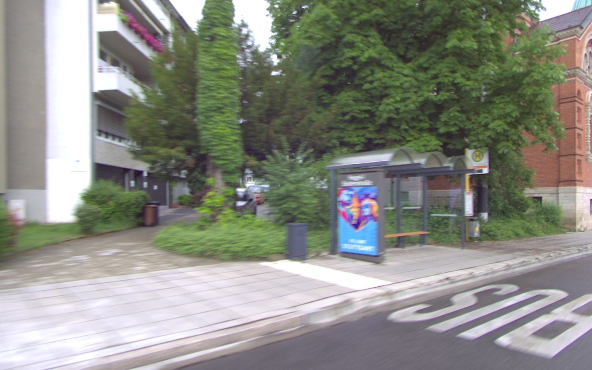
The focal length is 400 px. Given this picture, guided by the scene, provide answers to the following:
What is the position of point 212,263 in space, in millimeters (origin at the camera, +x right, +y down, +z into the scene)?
(-1840, 1663, 8581)

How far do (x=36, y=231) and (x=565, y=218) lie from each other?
2437 centimetres

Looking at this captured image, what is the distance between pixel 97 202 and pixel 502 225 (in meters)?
17.3

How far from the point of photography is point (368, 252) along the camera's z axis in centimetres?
954

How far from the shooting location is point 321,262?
9.06 m

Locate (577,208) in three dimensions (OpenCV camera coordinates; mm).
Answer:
(15958, 1298, 22829)

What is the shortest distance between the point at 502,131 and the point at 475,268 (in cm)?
712

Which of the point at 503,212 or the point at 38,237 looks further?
the point at 503,212

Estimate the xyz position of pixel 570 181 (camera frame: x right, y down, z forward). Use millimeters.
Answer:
(15718, -188, 23122)

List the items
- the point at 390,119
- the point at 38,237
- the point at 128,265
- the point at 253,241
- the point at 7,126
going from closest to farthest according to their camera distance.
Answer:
the point at 128,265 < the point at 253,241 < the point at 38,237 < the point at 390,119 < the point at 7,126

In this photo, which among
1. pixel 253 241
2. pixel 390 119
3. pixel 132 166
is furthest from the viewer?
pixel 132 166

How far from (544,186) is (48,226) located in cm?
2637

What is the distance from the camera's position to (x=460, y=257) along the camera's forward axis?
10415 millimetres

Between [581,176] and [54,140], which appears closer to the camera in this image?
[54,140]

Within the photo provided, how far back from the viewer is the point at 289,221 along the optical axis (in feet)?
37.1

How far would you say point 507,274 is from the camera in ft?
30.1

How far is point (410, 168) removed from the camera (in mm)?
12236

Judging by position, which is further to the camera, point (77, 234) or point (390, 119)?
point (390, 119)

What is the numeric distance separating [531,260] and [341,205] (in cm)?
528

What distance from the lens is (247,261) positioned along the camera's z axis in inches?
346

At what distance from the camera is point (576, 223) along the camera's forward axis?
22858 millimetres

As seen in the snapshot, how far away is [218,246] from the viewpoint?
9470 millimetres

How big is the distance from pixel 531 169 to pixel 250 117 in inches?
622
